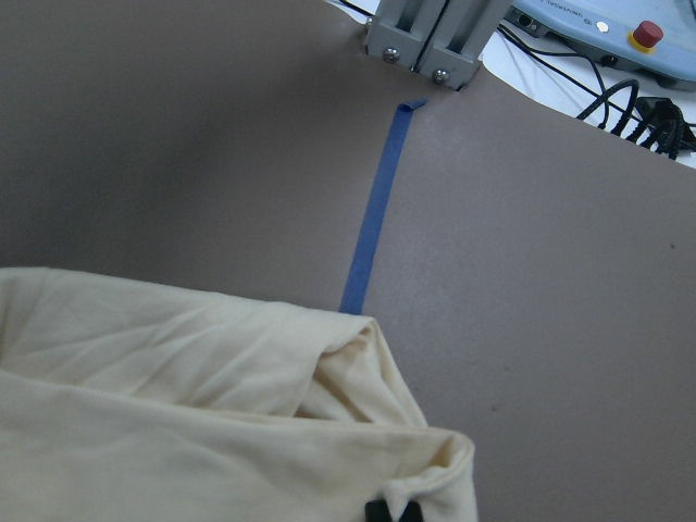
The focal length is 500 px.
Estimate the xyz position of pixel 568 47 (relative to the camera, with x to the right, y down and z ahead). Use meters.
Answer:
(0.249, -0.242, 0.572)

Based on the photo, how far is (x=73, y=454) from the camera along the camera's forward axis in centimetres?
16.8

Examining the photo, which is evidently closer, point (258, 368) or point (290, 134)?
point (258, 368)

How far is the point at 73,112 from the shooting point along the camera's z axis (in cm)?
23.4

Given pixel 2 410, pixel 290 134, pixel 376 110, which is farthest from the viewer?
pixel 376 110

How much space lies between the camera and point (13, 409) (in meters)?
0.169

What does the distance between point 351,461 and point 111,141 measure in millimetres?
177

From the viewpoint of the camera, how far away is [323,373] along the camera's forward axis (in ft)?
0.655

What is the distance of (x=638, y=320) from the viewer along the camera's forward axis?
0.275 meters

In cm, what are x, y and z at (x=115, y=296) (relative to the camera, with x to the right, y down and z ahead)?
(-8.9, 1.4, 19.1)

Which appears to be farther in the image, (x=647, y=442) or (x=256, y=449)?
(x=647, y=442)

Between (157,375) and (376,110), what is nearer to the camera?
(157,375)

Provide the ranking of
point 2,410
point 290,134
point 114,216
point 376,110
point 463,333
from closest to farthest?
point 2,410, point 114,216, point 463,333, point 290,134, point 376,110

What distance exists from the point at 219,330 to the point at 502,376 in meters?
0.131

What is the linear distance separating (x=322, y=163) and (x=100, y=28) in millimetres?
136

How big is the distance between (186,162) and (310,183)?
0.060 meters

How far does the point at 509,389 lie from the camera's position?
0.232 metres

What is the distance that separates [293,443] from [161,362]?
0.057 meters

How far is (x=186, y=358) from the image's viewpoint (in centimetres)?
18.7

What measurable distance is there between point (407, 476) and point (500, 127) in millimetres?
221

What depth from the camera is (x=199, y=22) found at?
0.933 feet

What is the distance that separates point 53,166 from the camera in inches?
8.61

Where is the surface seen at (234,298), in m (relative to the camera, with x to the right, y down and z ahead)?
(-0.047, 0.016, 0.206)
